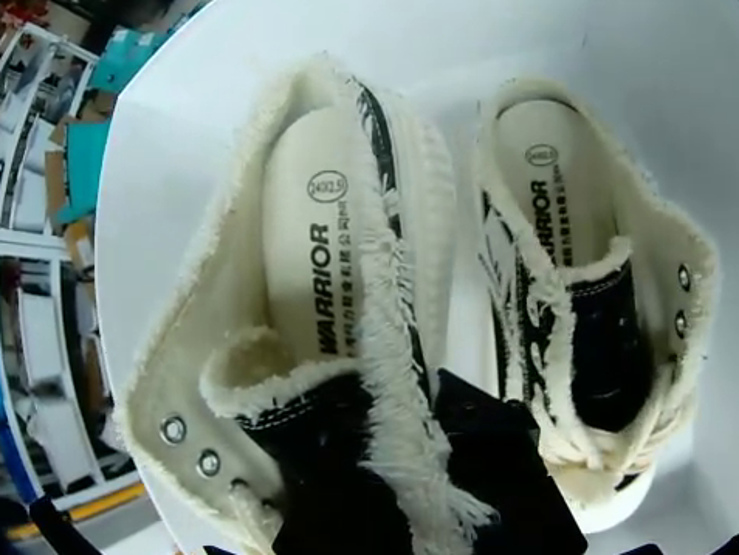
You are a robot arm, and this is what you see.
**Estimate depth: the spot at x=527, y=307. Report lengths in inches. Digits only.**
3.8

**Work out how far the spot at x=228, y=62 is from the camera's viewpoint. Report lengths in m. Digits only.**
0.151

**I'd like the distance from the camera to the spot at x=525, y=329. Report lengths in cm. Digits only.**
10.3

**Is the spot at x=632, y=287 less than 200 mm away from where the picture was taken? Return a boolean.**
True

